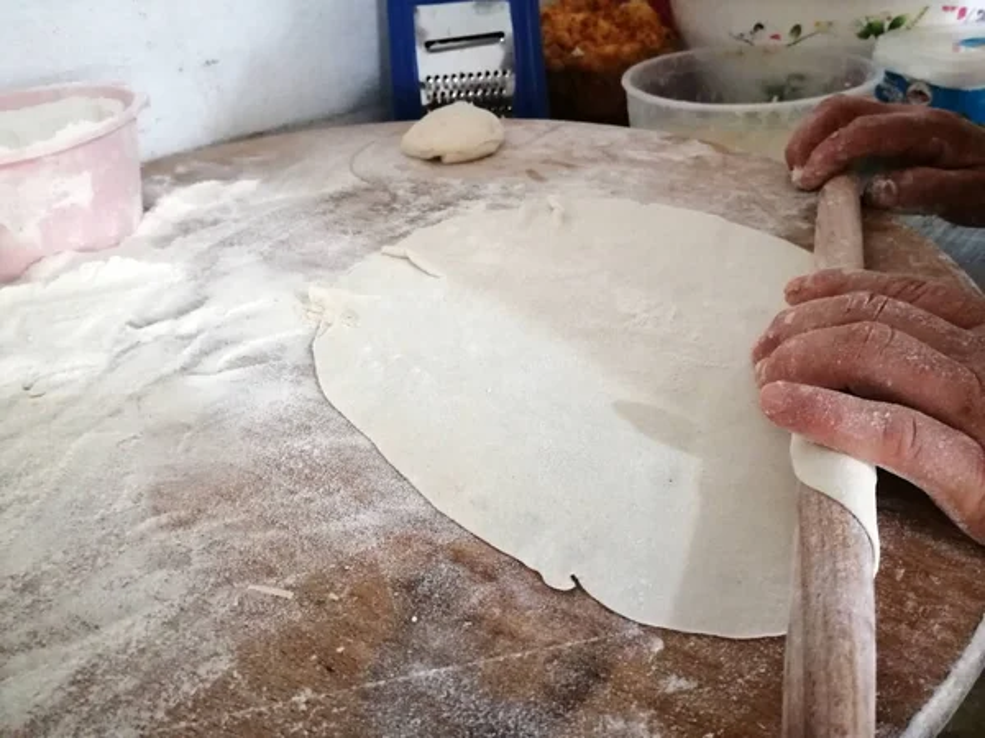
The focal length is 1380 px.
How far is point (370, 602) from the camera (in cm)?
82.4
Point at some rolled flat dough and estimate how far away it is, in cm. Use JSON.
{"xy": [585, 400], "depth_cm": 92.8}
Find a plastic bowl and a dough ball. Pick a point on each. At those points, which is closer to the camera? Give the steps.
Plastic bowl: pixel (741, 94), depth: about 141.6 cm
Dough ball: pixel (455, 135), depth: about 124.9 cm
Depths: 124.9 < 141.6
Closer: dough ball
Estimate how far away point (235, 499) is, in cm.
88.7
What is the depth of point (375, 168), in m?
1.266
